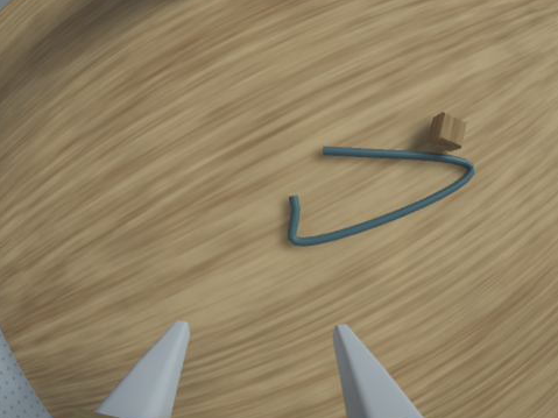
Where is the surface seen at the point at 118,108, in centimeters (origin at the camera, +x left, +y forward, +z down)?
(12.0, 20.9, -7.5)

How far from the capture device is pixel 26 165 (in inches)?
8.37

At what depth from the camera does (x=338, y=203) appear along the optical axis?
0.679 feet

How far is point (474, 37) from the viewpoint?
7.84 inches

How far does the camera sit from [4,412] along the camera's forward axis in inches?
9.61

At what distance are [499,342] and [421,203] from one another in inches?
5.83

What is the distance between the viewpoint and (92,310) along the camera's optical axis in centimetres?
21.5

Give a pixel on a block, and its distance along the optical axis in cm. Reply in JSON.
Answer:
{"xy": [446, 132], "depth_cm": 18.4}

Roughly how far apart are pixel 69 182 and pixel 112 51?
0.11m

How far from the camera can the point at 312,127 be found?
0.21 meters

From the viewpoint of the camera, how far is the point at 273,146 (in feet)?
0.68

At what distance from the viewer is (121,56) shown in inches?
8.15

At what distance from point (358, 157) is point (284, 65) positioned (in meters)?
0.08

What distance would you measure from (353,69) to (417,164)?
80 mm

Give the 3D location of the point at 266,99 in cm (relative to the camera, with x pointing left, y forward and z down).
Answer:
(0.8, 20.6, -7.4)
